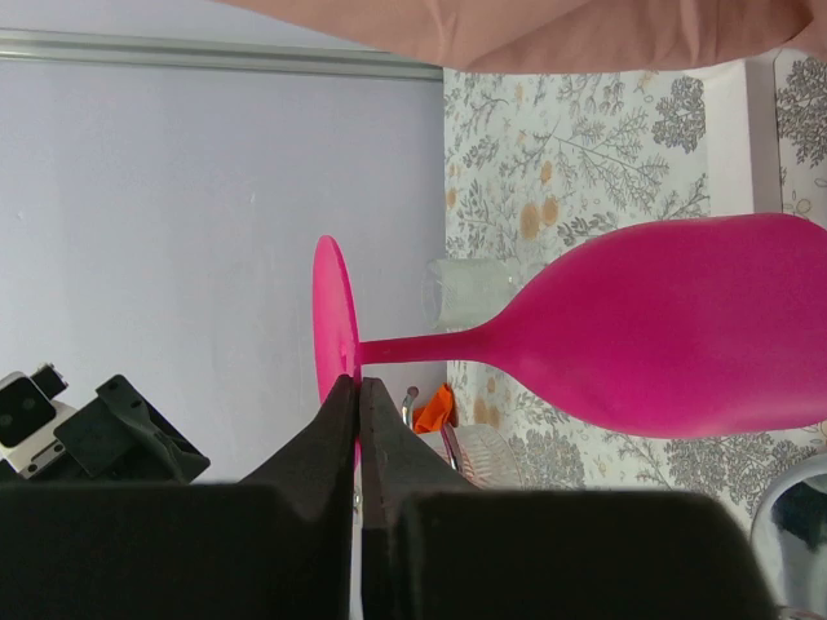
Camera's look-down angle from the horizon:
17 degrees
